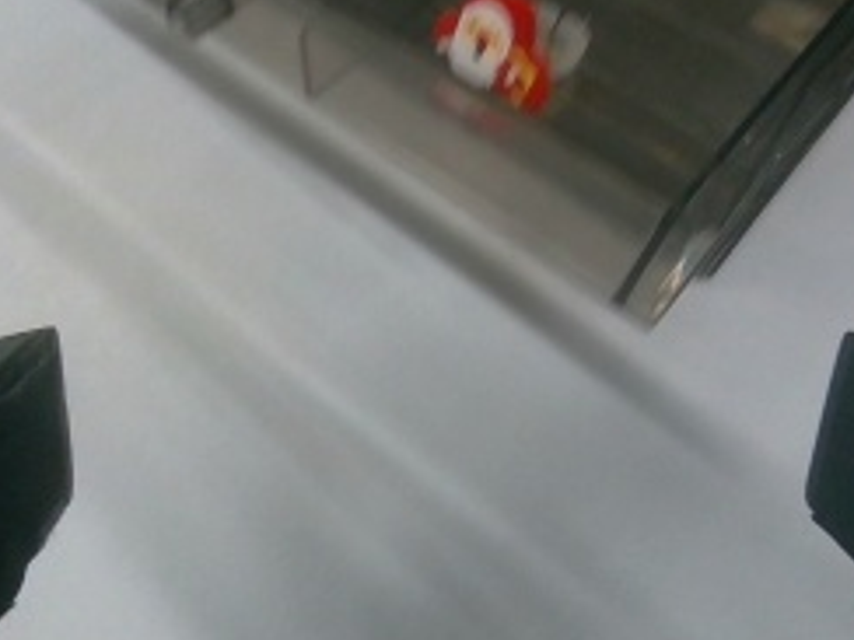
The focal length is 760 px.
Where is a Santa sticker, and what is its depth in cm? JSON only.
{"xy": [512, 43], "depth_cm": 13.3}
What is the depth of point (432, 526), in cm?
17.9
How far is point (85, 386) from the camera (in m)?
0.196
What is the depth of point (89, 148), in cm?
23.5
